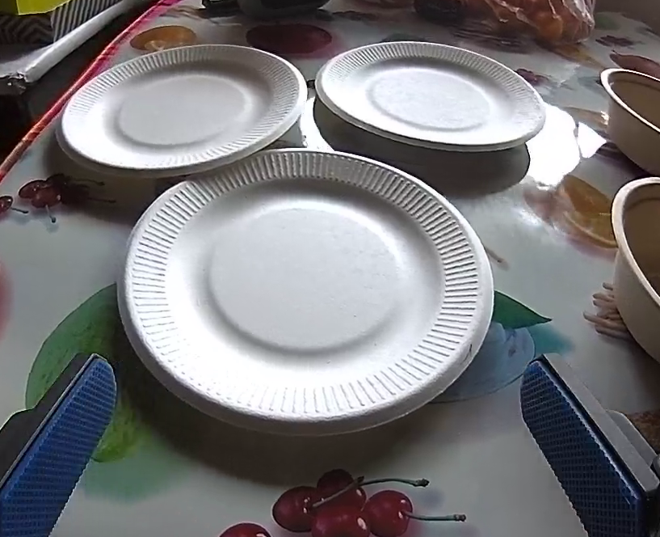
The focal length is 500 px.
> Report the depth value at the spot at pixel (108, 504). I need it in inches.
Close to 6.2 in.
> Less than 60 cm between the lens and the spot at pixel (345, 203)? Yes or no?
Yes
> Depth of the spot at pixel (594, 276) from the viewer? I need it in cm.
Around 25.2 cm.
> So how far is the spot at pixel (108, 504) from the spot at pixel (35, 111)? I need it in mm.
Approximately 451 mm.
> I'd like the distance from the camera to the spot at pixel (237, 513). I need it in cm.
The camera is 16.2 cm from the spot at pixel (237, 513).
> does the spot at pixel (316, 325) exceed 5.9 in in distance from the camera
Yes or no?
Yes
